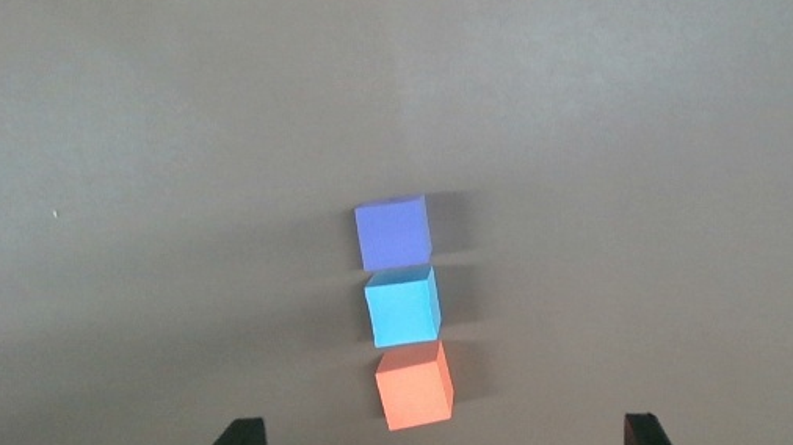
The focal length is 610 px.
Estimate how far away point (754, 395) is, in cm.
65.7
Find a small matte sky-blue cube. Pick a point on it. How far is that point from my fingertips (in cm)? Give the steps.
Where the fingertips would meet: pixel (446, 425), depth ≈ 16.4 cm
Small matte sky-blue cube: pixel (405, 307), depth ≈ 57.6 cm
Ahead = object depth − fingertip depth = 57.6 − 16.4 = 41.2 cm
Right of the fingertips ≈ -6.6 cm
Down from the fingertips ≈ 3.8 cm
Total distance = √(ahead² + right² + down²) = √(41.2² + (-6.6)² + 3.8²) = 41.9 cm
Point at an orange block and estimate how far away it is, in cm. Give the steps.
Pixel: (411, 375)
Edges: (379, 394), (449, 376)
Size in pixels = √((449 − 379)² + (394 − 376)²) = 72 px
Actual size ≈ 7.0 cm
Distance = focal length × actual size ÷ size in pixels = 610 × 7.0 ÷ 72 = 59.3 cm
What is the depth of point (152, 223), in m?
0.617
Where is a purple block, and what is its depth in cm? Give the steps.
Pixel: (394, 234)
Edges: (360, 237), (428, 228)
Size in pixels = √((428 − 360)² + (237 − 228)²) = 69 px
Actual size ≈ 6.4 cm
Distance = focal length × actual size ÷ size in pixels = 610 × 6.4 ÷ 69 = 56.6 cm
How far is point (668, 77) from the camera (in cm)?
60.2
